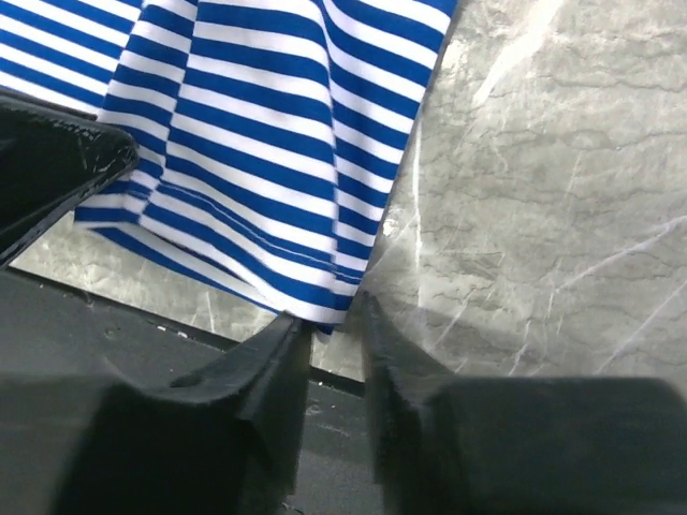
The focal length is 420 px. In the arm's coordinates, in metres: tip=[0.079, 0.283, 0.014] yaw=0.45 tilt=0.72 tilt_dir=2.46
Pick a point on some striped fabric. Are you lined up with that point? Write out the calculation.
Striped fabric: pixel (268, 112)
Spot straight below the gripper: (337, 307)
Error right in the picture ≈ -0.018 m
Error up in the picture ≈ 0.065 m
Picture right, in the arm's axes = (cos(yaw), sin(yaw)) = (cos(0.45), sin(0.45)) = (0.900, 0.435)
Picture up, in the arm's axes = (-sin(yaw), cos(yaw)) = (-0.435, 0.900)
Move = error right × picture right + error up × picture up = -0.018 × (0.900, 0.435) + 0.065 × (-0.435, 0.900) = (-0.044, 0.051) m
Target = tip + move = (0.079, 0.283) + (-0.044, 0.051) = (0.035, 0.334) m
Distance to move = √((-0.044)² + 0.051²) = 0.067 m
Lined up (within 0.02 m)? 0.067 ≥ 0.02, so no
